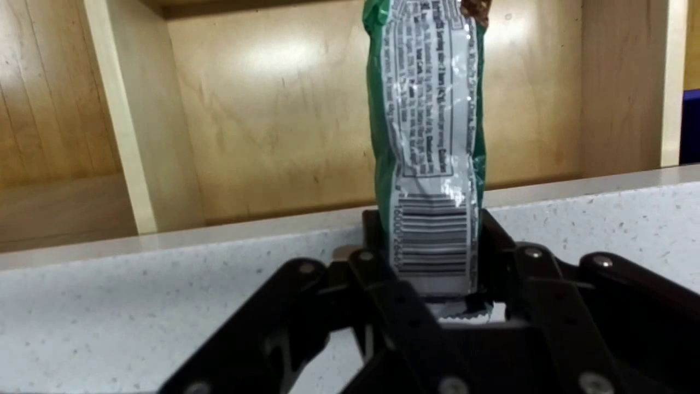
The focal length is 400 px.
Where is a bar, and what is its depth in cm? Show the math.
Pixel: (432, 109)
Edge pixels: (375, 159), (484, 159)
Size in pixels = 484 - 375 = 109 px
Actual size ~ 3.9 cm
Depth = focal length * actual size / size in pixels = 400 * 3.9 / 109 = 14.3 cm
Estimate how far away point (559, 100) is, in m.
0.347
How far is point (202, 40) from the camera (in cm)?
32.9
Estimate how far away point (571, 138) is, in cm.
35.4
